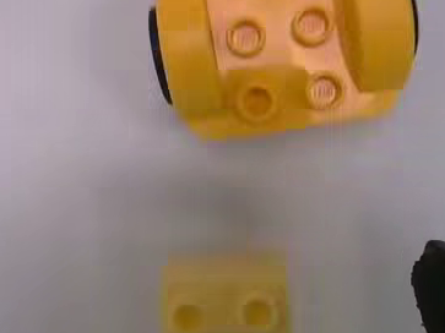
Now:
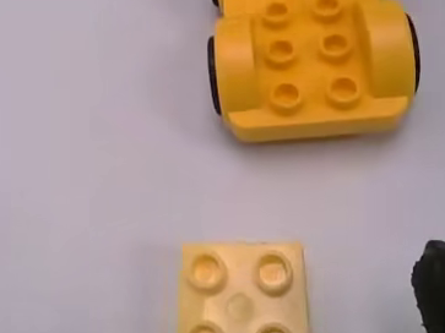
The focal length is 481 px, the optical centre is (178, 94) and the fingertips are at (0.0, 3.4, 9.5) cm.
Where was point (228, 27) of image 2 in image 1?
out of view
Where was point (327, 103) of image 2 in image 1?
[306, 104]
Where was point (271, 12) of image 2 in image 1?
out of view
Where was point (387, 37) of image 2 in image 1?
[380, 14]
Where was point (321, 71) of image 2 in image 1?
[296, 59]
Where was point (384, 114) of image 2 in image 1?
[371, 108]
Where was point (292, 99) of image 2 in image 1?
[263, 108]
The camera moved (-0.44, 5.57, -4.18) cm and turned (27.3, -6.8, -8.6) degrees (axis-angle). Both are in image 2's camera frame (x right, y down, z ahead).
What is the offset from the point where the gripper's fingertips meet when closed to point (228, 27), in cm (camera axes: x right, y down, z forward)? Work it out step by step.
In image 1: out of view, so can't triangulate
Depth ≈ 14.7 cm
Right of the camera = (x - centre x) × depth / focal length = (228 - 178) × 14.7 / 481 = 1.5 cm
Down from the camera = (y - centre y) × depth / focal length = (27 - 94) × 14.7 / 481 = -2.0 cm
Offset = (right, down, depth) - fingertips = (1.5, -2.0, 14.7) - (0.0, 3.4, 9.5) = (1.5, -5.4, 5.2) cm
Between the fingers? no
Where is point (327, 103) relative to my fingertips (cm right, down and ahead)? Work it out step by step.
In image 1: (306, 104)
Lens distortion: small
Without the rotation = (306, 104) rotated by (-27.3, 6.8, 8.6) degrees = (372, 390)
Parallax in y = 390 - 103 = 287 px
Pixels from centre = 390 - 94 = 296 px
Depth = (focal length × move down - pixels from centre × move ahead) / parallax = (481 × 5.57 - 296 × (-4.18)) / 287 = (2679.17 - (-1237.28)) / 287 = 3916.45 / 287 = 13.6 cm
Right of the camera = (x - centre x) × depth / focal length = (327 - 178) × 13.6 / 481 = 4.2 cm
Down from the camera = (y - centre y) × depth / focal length = (103 - 94) × 13.6 / 481 = 0.3 cm
Offset = (right, down, depth) - fingertips = (4.2, 0.3, 13.6) - (0.0, 3.4, 9.5) = (4.2, -3.1, 4.1) cm
Between the fingers? no
